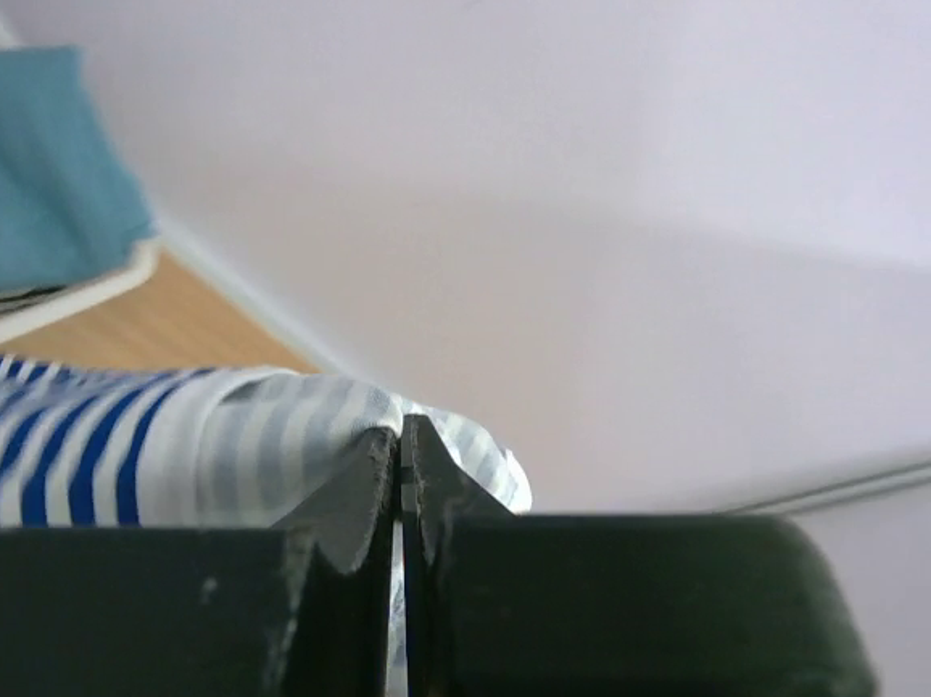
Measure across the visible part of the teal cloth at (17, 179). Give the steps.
Real span ~ 17.4 cm
Edges: (4, 50), (28, 287)
Span in the image = sqrt((28 - 4)**2 + (287 - 50)**2) = 238 px
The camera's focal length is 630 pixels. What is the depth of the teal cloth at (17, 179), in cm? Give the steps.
Distance = focal length * real span / span in the image = 630 * 17.4 / 238 = 46.1 cm
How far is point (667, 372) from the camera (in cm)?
75.1
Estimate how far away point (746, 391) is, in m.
0.761
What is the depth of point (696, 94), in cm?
51.9
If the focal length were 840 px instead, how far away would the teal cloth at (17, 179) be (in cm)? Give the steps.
Distance = focal length * real span / span in the image = 840 * 17.4 / 238 = 61.4 cm
